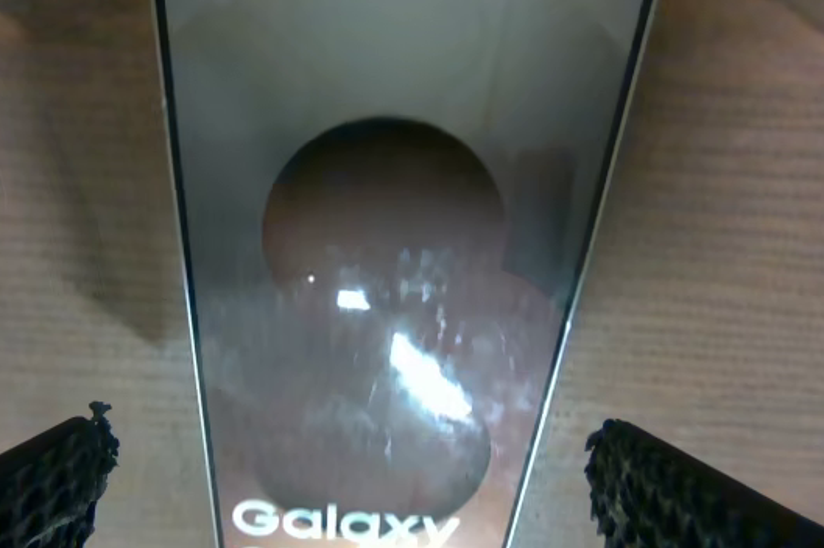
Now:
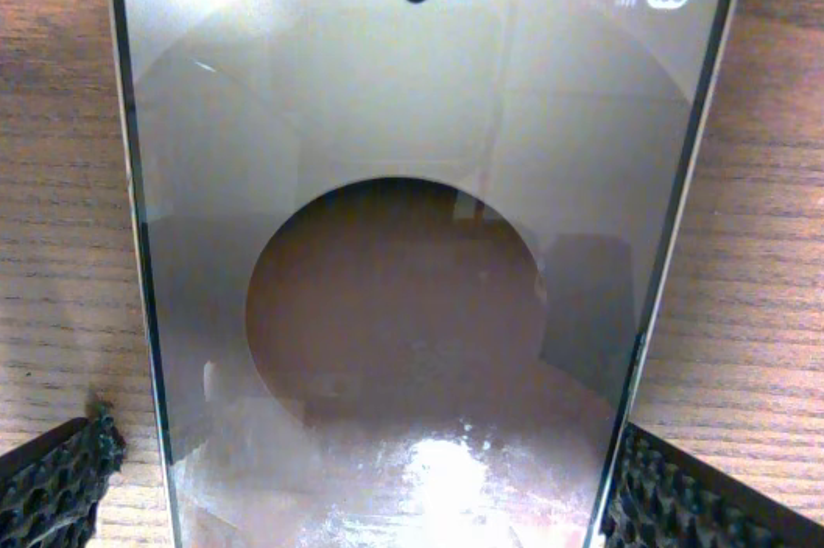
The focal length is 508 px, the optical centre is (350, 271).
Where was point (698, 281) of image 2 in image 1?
[639, 208]
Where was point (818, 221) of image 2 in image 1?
[738, 158]
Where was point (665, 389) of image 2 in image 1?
[609, 299]
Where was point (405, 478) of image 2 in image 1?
[393, 368]
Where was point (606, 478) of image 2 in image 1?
[554, 369]
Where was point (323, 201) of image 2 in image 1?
[327, 138]
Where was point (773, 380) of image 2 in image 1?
[697, 292]
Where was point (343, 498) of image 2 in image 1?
[341, 384]
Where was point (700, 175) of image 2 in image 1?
[642, 117]
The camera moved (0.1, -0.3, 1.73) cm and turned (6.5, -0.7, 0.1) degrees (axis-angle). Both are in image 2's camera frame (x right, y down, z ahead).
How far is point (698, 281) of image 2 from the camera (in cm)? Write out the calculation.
Same point in image 1: (639, 208)
Lens distortion: small
With the camera's turn undone = (639, 208) rotated by (-6.5, 0.7, -0.1) degrees = (645, 265)
Shift in x = 645 − 698 = -53 px
Pixels from centre = 645 − 350 = 295 px
Depth = (focal length × move right − pixels from centre × move ahead) ÷ shift = (508 × 0.1 − 295 × 1.73) ÷ (-53) = (50.8 − 510.35) ÷ (-53) = -459.55 ÷ (-53) = 8.7 cm
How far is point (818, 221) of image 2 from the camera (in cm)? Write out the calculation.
Same point in image 1: (738, 158)
Lens distortion: small
With the camera's turn undone = (738, 158) rotated by (-6.5, 0.7, -0.1) degrees = (740, 216)
Shift in x = 740 − 818 = -78 px
Pixels from centre = 740 − 350 = 390 px
Depth = (focal length × move right − pixels from centre × move ahead) ÷ shift = (508 × 0.1 − 390 × 1.73) ÷ (-78) = (50.8 − 674.7) ÷ (-78) = -623.9 ÷ (-78) = 8.0 cm
